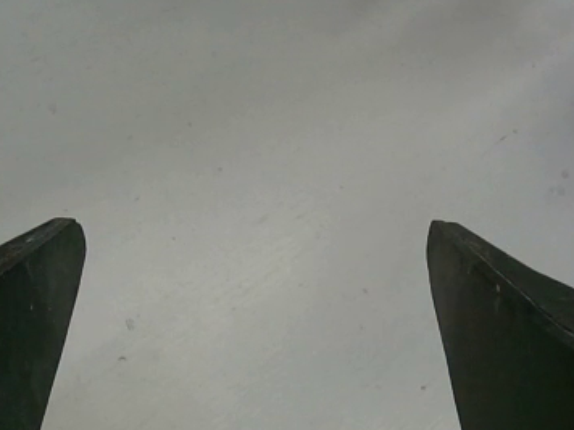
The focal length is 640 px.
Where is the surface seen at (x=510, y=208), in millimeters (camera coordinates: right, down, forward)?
(158, -5, 451)

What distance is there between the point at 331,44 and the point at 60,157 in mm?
217

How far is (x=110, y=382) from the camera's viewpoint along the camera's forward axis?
34.8cm

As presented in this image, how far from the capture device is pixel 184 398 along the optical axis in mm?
353

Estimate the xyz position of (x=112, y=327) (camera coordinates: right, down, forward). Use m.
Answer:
(-0.098, 0.063, 0.359)

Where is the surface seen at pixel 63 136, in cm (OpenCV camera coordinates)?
(-14.3, -5.1, 39.9)

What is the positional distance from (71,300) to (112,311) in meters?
0.224

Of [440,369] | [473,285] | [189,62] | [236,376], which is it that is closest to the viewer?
[473,285]

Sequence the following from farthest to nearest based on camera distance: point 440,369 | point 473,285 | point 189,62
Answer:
1. point 189,62
2. point 440,369
3. point 473,285

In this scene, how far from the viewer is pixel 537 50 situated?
1.711ft

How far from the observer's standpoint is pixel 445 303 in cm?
13.9

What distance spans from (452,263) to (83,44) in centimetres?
36.9

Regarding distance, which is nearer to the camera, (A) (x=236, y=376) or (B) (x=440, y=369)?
(A) (x=236, y=376)

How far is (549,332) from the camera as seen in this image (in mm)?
85

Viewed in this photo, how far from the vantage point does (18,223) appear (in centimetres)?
37.0

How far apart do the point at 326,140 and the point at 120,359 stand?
198 mm

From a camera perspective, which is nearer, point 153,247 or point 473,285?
point 473,285

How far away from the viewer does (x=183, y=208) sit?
1.302 ft

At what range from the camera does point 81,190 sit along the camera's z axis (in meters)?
0.387

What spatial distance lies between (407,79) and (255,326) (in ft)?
0.740

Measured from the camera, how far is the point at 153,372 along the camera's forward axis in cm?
35.5
